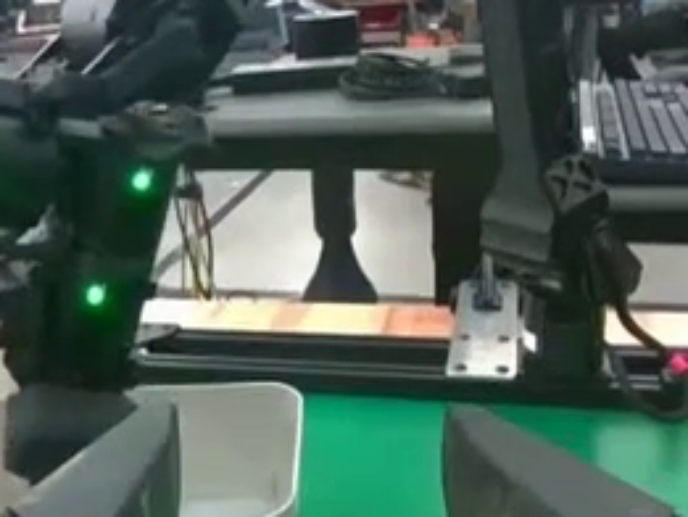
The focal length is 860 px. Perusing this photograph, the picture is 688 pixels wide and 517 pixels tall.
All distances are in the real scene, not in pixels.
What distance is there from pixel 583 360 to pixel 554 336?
0.087 ft

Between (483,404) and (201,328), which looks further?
(201,328)

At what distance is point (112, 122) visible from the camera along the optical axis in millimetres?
368

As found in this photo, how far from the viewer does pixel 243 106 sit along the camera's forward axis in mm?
1067

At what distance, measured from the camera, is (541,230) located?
58.0 centimetres

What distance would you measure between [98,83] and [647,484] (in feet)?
1.326

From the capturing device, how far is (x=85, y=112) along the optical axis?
363 mm

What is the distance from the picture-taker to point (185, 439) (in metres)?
0.517

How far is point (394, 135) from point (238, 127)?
7.30 inches

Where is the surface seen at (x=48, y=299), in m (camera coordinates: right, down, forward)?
(-0.138, 0.019, 0.385)

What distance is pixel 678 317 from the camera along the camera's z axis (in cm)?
74.7

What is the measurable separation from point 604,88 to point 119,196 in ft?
3.321

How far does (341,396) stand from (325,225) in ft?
7.461

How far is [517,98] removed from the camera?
21.69 inches

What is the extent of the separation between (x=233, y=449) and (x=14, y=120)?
0.252 meters

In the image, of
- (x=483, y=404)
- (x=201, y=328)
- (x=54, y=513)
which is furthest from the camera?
(x=201, y=328)

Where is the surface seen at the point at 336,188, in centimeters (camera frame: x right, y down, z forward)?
(-3.7, -23.0, 287.8)

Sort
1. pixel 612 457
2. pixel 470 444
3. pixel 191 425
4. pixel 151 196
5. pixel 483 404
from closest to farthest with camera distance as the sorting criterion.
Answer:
1. pixel 470 444
2. pixel 151 196
3. pixel 191 425
4. pixel 612 457
5. pixel 483 404

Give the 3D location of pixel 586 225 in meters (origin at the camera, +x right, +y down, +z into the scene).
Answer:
(0.157, -0.021, 0.590)

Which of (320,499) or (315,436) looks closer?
(320,499)

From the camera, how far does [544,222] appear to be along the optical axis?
1.893ft

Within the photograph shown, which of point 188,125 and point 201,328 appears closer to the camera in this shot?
point 188,125

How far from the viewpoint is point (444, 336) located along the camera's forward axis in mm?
727
